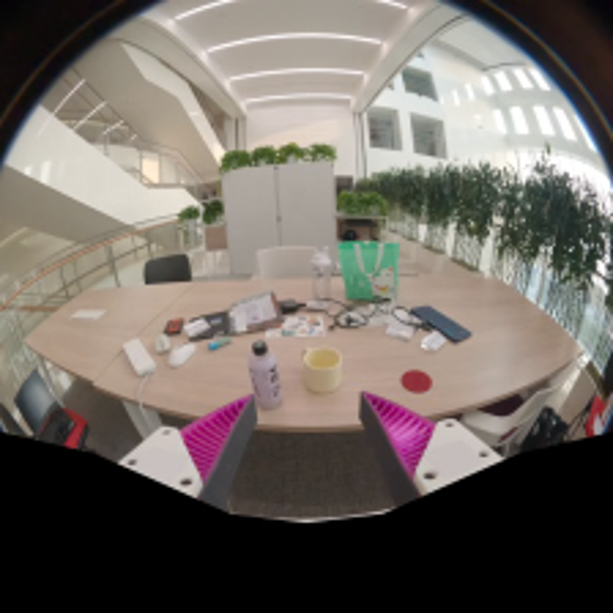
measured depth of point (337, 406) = 543 mm
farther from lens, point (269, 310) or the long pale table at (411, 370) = point (269, 310)
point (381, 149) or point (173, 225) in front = point (173, 225)
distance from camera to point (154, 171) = 4285 mm
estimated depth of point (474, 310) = 961 mm
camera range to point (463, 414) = 513 mm
